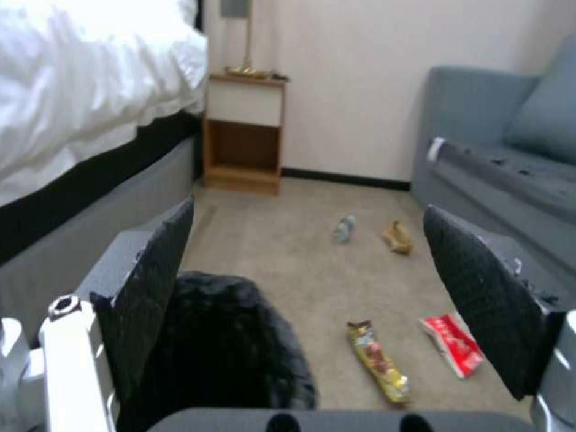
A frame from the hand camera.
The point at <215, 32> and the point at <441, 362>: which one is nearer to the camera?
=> the point at <441, 362>
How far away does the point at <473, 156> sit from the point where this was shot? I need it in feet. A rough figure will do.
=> 4 ft
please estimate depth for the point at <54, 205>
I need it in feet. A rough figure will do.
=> 2 ft
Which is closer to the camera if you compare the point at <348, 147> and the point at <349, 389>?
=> the point at <349, 389>
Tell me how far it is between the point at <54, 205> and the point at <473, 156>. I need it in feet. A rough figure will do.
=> 5 ft
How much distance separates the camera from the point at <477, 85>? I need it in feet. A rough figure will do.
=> 5 ft
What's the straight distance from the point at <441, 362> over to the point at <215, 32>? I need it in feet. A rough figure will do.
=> 5 ft
